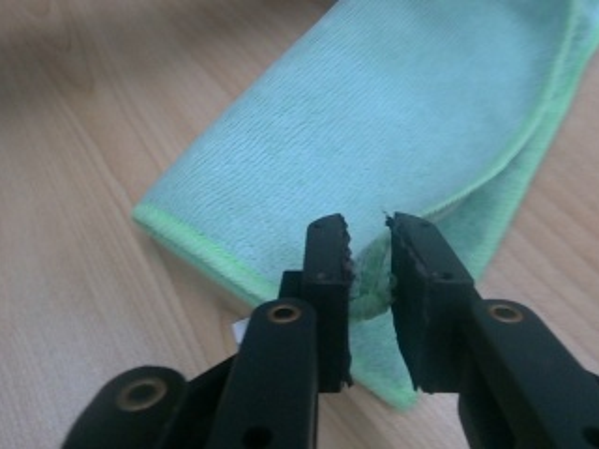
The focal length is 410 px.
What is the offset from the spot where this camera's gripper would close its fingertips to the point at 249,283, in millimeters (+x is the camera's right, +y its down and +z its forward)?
(-36, 15, 37)

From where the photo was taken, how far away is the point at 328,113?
183 mm

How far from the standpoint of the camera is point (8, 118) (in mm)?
218

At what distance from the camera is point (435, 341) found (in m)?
0.07

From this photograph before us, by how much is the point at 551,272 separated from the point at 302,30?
0.573 ft

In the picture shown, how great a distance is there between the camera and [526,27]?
19.0 cm

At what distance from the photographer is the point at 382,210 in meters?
0.16

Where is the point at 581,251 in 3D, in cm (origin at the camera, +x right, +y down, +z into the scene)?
(10.9, 1.1, 14.9)

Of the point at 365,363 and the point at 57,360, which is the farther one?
the point at 57,360

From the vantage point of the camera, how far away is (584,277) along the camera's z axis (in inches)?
5.68

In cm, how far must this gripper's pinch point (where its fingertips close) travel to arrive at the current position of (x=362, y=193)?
6.1

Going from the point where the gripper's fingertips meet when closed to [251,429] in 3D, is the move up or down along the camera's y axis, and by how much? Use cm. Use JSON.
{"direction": "down", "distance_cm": 1.8}

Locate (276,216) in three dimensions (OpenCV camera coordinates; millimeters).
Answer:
(-9, -3, 165)

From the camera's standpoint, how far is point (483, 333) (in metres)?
0.06

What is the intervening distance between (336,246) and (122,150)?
0.15 m

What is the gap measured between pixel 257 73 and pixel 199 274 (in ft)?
0.36

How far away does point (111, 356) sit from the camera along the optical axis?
0.509 feet

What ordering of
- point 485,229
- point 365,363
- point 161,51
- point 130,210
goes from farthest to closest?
1. point 161,51
2. point 130,210
3. point 485,229
4. point 365,363

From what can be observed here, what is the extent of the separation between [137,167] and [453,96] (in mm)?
150

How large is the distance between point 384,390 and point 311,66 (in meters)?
0.14

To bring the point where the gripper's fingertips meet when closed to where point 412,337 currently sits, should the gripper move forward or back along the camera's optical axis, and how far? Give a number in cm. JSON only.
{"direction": "back", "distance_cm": 3.0}

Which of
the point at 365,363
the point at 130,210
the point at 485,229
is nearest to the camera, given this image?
the point at 365,363

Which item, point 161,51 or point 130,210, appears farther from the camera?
point 161,51

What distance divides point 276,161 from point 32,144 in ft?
0.41

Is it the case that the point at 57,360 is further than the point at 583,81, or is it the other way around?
the point at 583,81

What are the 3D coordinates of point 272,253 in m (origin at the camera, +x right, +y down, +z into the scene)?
(-0.010, 0.011, 0.157)

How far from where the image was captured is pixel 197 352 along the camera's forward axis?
0.498 feet
